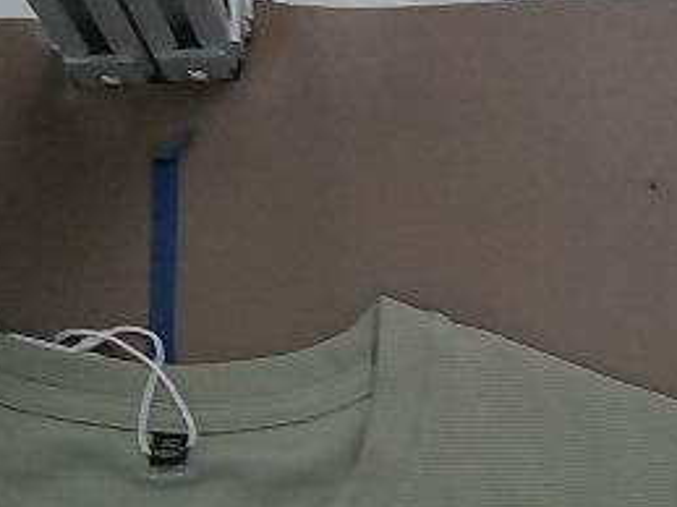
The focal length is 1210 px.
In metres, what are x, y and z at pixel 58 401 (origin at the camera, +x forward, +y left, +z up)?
(0.449, 0.102, -0.054)

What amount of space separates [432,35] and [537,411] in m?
0.153

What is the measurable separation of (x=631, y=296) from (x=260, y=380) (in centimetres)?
14.0

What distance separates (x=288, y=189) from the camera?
466 mm

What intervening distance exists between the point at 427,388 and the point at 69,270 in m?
0.142

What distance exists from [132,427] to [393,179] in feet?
0.440

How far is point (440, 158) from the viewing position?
0.464 meters

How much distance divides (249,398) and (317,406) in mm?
25

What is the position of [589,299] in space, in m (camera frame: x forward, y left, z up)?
(0.442, -0.093, -0.017)

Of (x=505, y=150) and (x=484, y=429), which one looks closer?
(x=484, y=429)

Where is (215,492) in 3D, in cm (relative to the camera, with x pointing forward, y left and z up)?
(43.4, 4.4, -8.6)

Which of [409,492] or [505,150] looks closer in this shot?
[409,492]

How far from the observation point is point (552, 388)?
431 millimetres

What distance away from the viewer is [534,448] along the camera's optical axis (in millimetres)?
426

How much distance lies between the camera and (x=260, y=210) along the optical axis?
0.465 m

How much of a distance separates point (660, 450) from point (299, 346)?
0.137m

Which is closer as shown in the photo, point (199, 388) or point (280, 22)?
point (199, 388)

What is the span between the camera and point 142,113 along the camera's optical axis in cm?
47.9

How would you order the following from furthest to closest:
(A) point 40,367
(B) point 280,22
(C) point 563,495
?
(B) point 280,22 → (A) point 40,367 → (C) point 563,495

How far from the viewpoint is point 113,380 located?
17.70 inches

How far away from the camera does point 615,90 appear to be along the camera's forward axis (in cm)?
46.6

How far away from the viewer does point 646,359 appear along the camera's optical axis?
43.3 cm

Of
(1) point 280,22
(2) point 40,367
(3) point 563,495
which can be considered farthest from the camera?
(1) point 280,22
